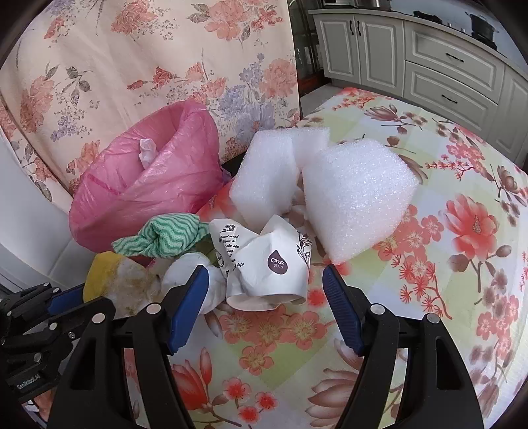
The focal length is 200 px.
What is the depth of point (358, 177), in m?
0.102
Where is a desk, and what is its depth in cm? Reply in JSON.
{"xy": [429, 297], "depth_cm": 10.8}
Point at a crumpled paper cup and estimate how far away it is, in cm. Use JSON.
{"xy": [274, 264], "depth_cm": 11.2}
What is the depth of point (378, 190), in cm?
9.6
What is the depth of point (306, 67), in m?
1.598
